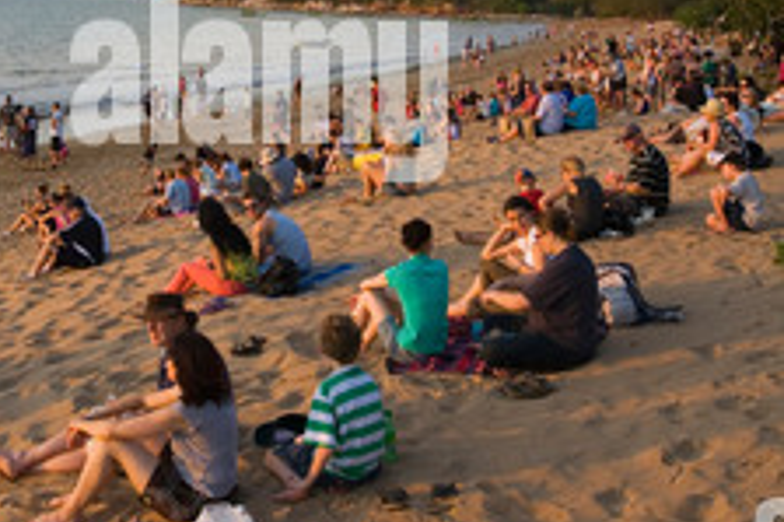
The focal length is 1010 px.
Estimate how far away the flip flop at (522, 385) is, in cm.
582.8
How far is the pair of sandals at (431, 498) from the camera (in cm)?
468.4
